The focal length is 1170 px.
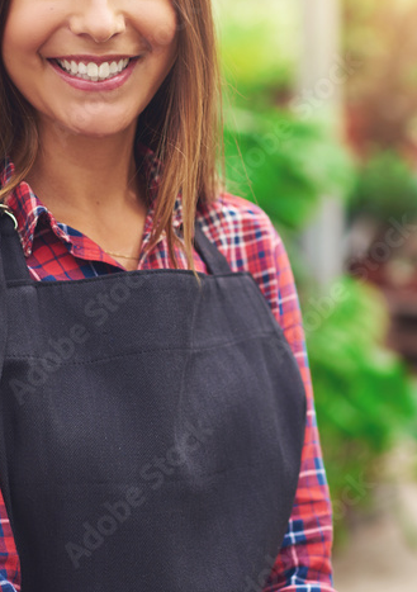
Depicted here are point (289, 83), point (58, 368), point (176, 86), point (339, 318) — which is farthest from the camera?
point (289, 83)

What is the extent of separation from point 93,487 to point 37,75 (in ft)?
1.28

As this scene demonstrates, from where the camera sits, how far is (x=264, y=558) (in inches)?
44.4

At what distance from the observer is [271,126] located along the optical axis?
11.7ft

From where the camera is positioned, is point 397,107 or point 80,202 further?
point 397,107

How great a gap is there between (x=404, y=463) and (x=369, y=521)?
0.27 meters

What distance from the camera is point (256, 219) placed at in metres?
1.31

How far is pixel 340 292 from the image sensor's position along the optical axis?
3880 millimetres

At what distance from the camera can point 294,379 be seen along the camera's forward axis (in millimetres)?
1216

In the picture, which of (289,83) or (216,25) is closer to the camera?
(216,25)

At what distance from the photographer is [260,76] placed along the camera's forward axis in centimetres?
540

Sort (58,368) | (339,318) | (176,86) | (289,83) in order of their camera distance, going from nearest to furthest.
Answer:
(58,368), (176,86), (339,318), (289,83)

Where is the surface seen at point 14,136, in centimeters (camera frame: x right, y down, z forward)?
(-19, -16, 117)

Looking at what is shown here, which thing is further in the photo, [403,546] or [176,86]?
[403,546]

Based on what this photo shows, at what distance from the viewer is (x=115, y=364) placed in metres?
1.07

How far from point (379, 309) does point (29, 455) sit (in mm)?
3226

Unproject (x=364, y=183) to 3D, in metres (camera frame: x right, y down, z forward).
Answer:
(0.83, -0.60, 6.22)

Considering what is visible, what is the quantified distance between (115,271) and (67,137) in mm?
145

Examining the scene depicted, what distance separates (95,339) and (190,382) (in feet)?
0.34

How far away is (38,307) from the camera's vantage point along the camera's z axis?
1050 millimetres

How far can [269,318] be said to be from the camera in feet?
4.06

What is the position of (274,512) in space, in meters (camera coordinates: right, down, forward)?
(0.06, 0.21, 1.14)

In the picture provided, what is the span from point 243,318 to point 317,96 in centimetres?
307
